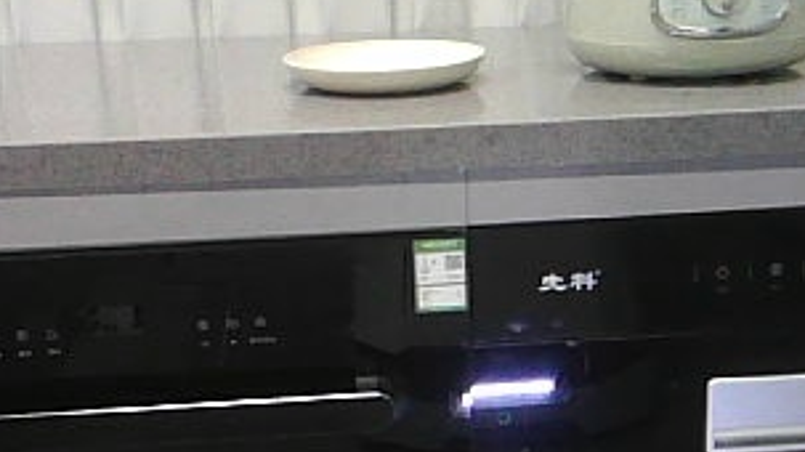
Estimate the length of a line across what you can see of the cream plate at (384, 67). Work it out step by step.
Physical size ≈ 17.6 cm
Opposite edges: (288, 67), (476, 67)
Size in the image = 476 - 288 = 188 px
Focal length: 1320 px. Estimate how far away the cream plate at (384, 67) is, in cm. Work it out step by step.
Depth = focal length * physical size / size in the image = 1320 * 17.6 / 188 = 123.6 cm
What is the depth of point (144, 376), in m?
1.136
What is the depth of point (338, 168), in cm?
108.7
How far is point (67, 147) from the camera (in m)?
1.065
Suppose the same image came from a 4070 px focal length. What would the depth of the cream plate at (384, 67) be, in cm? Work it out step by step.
Depth = focal length * physical size / size in the image = 4070 * 17.6 / 188 = 381.0 cm
